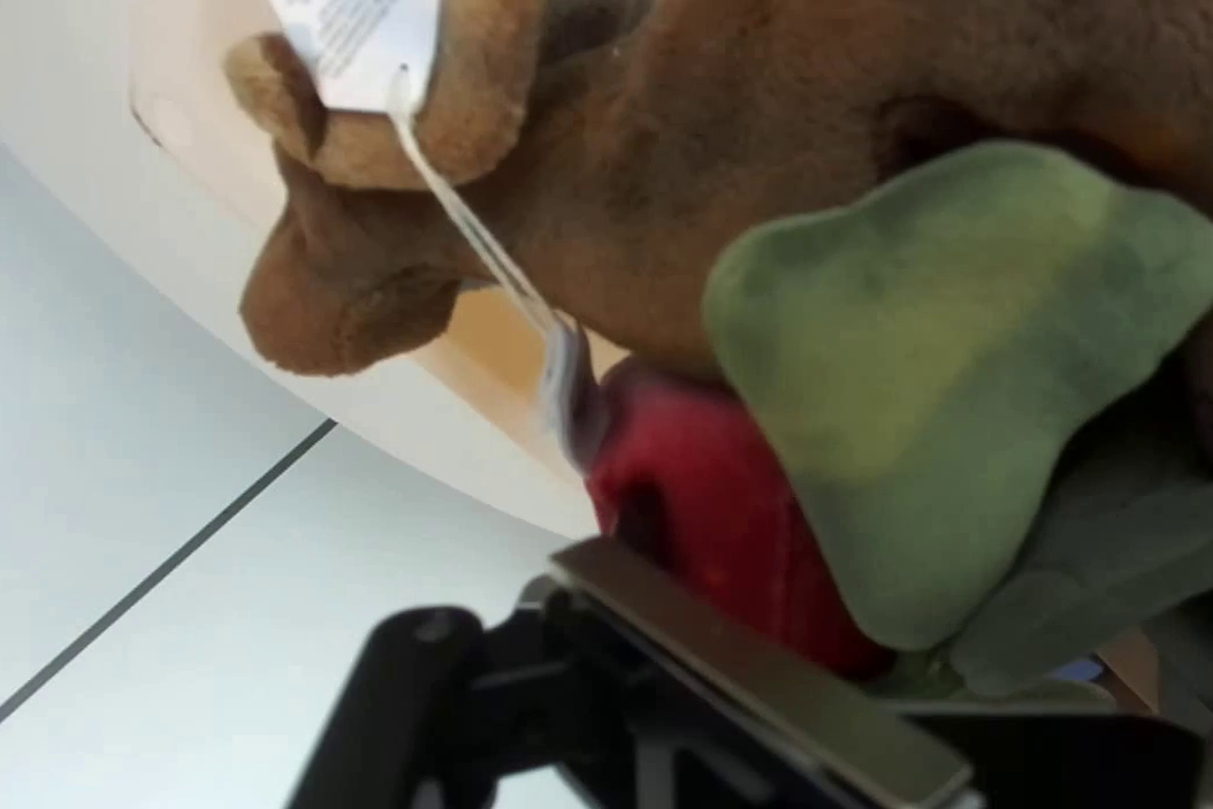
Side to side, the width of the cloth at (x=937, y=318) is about 4.7cm.
